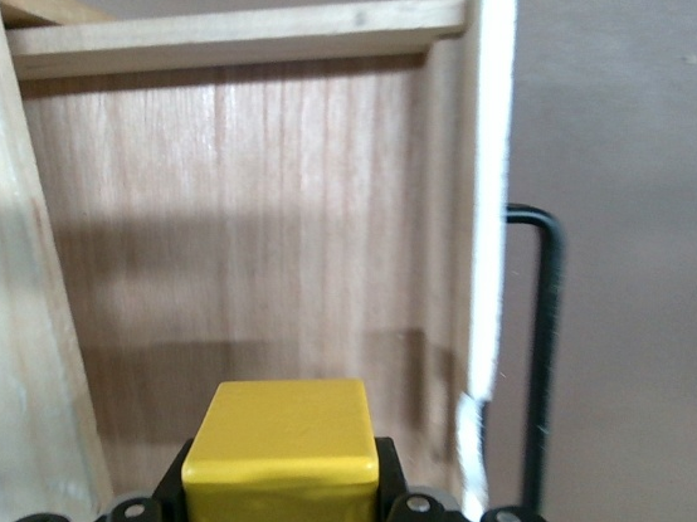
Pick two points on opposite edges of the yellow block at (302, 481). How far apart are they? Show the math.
Real size: about 4.7 cm
Opposite edges: (183, 481), (376, 481)
Size in the image = 376 - 183 = 193 px
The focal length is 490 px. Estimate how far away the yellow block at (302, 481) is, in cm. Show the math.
Distance = focal length * real size / size in the image = 490 * 4.7 / 193 = 11.9 cm
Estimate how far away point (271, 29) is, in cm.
16.7
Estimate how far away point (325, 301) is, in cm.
22.1
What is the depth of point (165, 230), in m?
0.22
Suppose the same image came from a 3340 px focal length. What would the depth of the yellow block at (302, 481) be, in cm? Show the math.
Distance = focal length * real size / size in the image = 3340 * 4.7 / 193 = 81.3 cm
